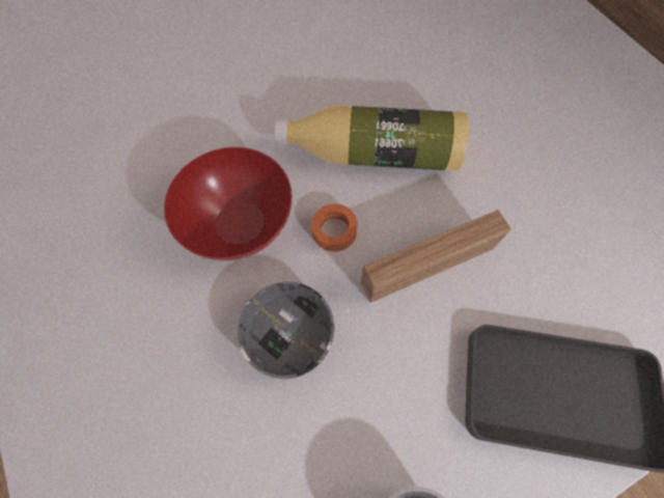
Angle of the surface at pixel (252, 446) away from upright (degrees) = 90
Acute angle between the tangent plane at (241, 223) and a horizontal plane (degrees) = 0
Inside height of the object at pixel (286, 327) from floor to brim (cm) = 2.5
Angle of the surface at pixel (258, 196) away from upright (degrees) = 49
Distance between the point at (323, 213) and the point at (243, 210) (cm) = 9.6
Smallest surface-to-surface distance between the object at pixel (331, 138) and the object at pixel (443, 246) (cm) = 7.0
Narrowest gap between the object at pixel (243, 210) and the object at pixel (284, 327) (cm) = 3.5
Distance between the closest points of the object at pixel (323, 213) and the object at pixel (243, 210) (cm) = 2.9
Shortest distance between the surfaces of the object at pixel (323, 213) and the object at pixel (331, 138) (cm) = 5.1
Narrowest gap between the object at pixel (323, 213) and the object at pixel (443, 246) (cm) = 4.3
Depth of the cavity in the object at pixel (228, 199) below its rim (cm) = 5.1
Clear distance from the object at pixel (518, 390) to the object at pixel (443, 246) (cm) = 6.8
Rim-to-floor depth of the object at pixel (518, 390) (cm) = 1.6
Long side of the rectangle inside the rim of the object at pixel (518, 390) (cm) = 16.8
